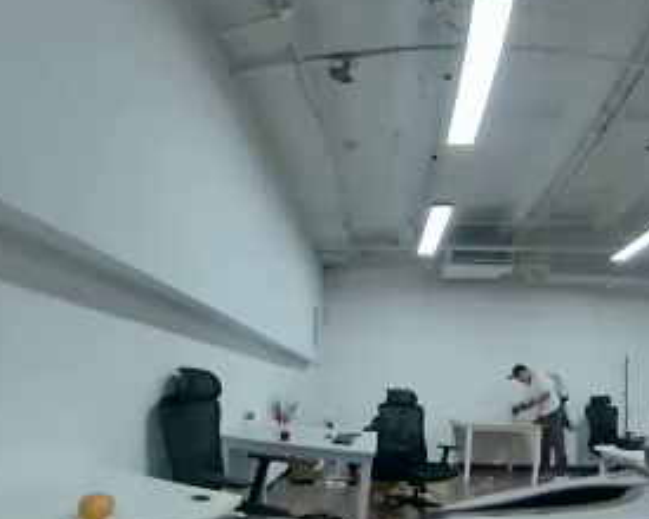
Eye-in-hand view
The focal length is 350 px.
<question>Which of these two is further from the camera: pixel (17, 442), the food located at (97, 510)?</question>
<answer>pixel (17, 442)</answer>
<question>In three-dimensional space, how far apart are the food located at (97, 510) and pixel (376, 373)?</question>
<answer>474 cm</answer>
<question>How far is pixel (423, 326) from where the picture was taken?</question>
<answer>520 cm</answer>
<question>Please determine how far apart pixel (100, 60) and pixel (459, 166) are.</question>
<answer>350 cm</answer>
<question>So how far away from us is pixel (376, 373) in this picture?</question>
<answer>495 cm</answer>
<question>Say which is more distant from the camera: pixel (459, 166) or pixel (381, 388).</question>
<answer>pixel (381, 388)</answer>
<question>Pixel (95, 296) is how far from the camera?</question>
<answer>108 cm</answer>
